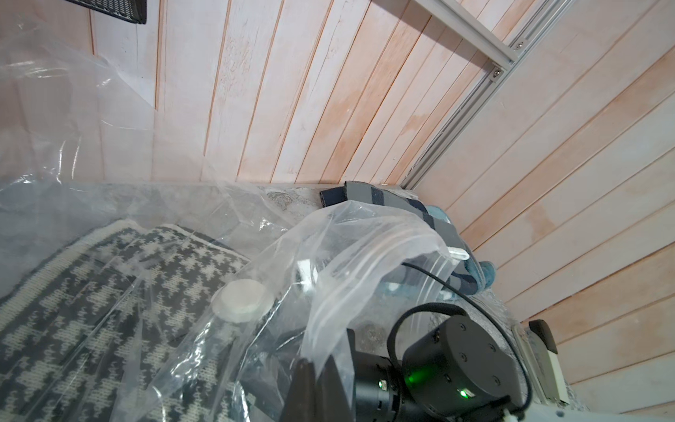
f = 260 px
[request] How much farther away does the surface at column 521, row 160 sit than the black-and-cream houndstooth knit blanket located at column 66, row 323, in cm?
[reply] around 45.3 cm
[request] Which is nearer to us in this shot, the surface at column 541, row 27 or the surface at column 121, row 157?
[reply] the surface at column 121, row 157
[request] From this vantage point, how far off is the surface at column 322, row 152, in cm?
[reply] around 57.7 cm
[request] Depth difference? the surface at column 472, row 54 vs. the surface at column 89, row 379. Report lengths in cm.
[reply] around 43.3 cm
[request] Estimate the camera's range to the surface at column 564, row 91. Report lengths in cm.
[reply] around 59.3 cm
[request] how far the surface at column 89, row 379 from the black-and-cream houndstooth knit blanket located at column 66, row 323
Report lengths in cm.
[reply] around 5.1 cm
[request] What is the direct line distance between the surface at column 541, row 27 and the surface at column 322, row 152, in cm?
[reply] around 52.6 cm
